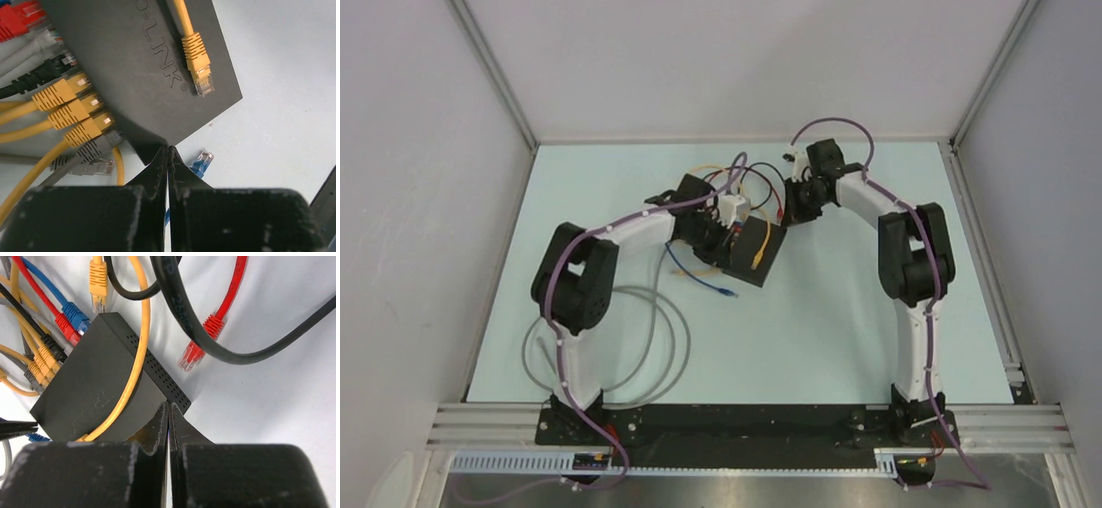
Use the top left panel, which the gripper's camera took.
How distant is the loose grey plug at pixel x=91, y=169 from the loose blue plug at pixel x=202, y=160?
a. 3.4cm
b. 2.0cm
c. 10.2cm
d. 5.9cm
c
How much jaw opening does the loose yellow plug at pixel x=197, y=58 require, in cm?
1.5cm
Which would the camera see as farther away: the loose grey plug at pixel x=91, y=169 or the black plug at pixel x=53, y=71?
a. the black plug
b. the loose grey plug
b
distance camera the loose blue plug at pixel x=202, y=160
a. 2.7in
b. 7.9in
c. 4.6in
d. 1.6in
b
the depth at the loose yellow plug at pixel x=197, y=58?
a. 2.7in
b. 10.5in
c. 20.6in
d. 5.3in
d
